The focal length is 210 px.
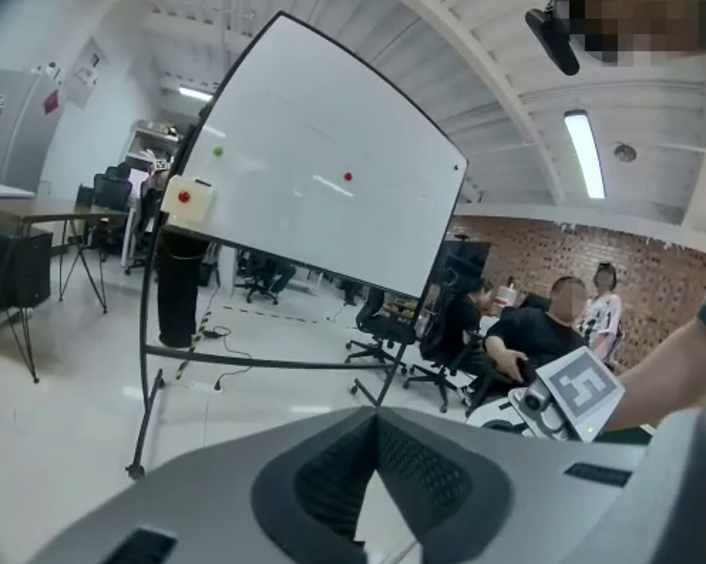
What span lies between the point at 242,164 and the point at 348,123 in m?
0.477

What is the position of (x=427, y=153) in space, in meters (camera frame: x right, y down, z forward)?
(0.405, -0.731, 1.071)

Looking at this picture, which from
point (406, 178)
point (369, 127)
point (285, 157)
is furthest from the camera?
point (406, 178)

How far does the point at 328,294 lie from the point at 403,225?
163.05 inches

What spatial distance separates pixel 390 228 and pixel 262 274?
2.755m

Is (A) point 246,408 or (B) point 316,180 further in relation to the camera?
(A) point 246,408

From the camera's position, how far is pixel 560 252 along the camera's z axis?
2.465 metres

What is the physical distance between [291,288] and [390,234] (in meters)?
3.798

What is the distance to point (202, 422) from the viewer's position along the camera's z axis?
35.07 inches

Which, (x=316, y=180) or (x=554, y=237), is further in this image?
(x=554, y=237)

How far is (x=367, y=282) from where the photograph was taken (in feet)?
3.541

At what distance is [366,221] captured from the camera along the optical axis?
989 millimetres

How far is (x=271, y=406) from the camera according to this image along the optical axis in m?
1.219

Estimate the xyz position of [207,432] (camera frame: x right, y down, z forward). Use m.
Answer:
(-0.754, 0.739, 0.848)

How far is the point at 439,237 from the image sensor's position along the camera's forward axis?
1267 mm

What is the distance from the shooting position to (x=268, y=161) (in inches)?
28.80

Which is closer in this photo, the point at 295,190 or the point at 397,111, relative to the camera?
the point at 295,190

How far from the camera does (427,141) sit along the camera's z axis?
105.3 cm

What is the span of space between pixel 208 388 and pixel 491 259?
14.053 ft

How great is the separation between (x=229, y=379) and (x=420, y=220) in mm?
1596

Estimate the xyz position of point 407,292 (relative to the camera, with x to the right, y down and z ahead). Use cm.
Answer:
(32.4, 6.2, 124.5)

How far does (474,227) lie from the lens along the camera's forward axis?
3.922 m

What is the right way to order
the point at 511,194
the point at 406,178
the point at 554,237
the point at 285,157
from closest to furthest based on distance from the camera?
the point at 285,157
the point at 406,178
the point at 554,237
the point at 511,194
